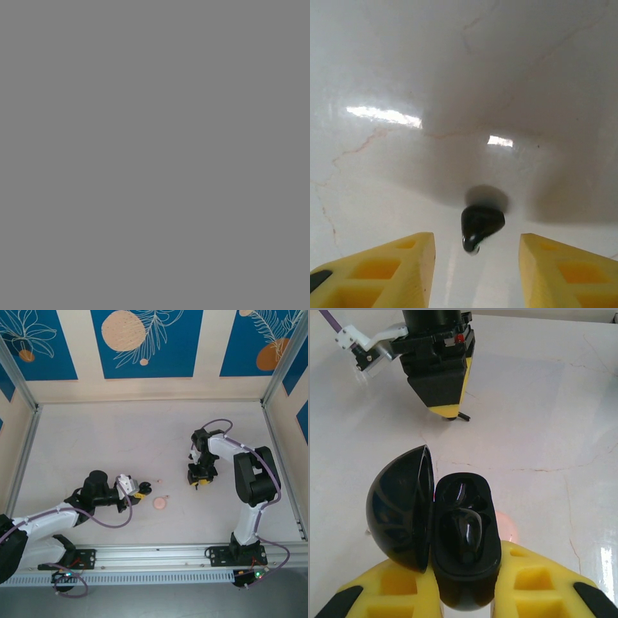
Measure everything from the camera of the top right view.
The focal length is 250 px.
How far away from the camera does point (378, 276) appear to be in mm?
73

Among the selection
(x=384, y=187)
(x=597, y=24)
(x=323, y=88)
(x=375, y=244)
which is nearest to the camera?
(x=597, y=24)

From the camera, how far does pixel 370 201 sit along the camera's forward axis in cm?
11.1

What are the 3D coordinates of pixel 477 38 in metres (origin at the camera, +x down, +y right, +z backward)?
(-0.029, 0.004, -0.063)

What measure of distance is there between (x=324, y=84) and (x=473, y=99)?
0.05 meters

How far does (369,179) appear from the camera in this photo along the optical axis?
103 millimetres

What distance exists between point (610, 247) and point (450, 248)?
0.07 meters

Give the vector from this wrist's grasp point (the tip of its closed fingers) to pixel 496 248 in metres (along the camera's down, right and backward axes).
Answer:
(0.010, 0.010, -0.021)

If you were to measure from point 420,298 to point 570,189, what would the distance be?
60 millimetres

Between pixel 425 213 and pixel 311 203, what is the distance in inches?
2.27

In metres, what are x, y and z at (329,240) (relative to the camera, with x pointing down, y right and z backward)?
(0.048, -0.074, -0.140)

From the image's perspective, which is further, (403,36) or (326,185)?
(326,185)

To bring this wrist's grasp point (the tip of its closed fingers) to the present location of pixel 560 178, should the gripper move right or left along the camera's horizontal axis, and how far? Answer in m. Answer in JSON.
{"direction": "right", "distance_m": 0.028}

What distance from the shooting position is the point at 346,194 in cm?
11.2

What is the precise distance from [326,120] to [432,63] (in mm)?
46

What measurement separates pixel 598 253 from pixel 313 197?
0.423ft

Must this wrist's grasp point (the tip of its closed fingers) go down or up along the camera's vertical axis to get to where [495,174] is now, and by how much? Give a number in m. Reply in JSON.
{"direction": "up", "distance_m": 0.027}

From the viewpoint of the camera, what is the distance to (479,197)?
9.7 cm

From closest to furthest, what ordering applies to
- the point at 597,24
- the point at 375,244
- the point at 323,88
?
1. the point at 597,24
2. the point at 323,88
3. the point at 375,244

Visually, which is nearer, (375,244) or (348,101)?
(348,101)

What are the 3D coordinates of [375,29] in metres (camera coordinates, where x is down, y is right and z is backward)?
(-0.033, -0.024, -0.067)

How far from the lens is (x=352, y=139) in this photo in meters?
0.09

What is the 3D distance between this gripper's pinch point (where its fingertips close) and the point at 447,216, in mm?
20

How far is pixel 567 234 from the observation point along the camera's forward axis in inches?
3.92

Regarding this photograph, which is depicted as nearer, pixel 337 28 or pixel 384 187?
pixel 337 28

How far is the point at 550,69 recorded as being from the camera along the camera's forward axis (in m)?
0.06

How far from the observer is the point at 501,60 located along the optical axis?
6.5 centimetres
